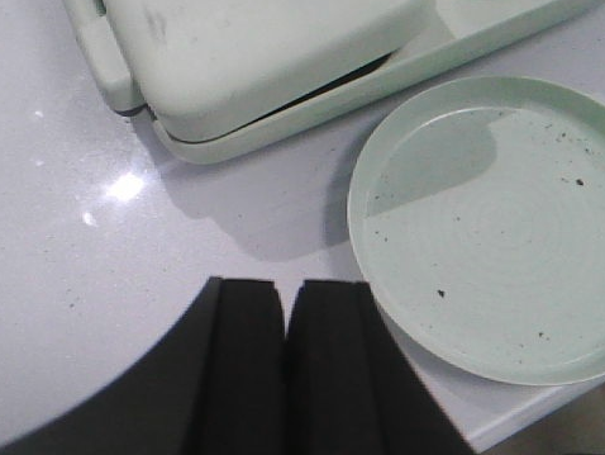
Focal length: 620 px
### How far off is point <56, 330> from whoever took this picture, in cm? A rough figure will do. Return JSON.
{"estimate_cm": 36}

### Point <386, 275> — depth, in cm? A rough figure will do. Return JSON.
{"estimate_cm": 36}

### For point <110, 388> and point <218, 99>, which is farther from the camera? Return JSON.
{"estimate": "point <218, 99>"}

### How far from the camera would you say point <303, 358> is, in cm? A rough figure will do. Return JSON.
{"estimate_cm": 9}

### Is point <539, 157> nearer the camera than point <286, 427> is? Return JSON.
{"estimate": false}

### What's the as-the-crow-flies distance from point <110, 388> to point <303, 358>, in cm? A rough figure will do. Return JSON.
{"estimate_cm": 3}

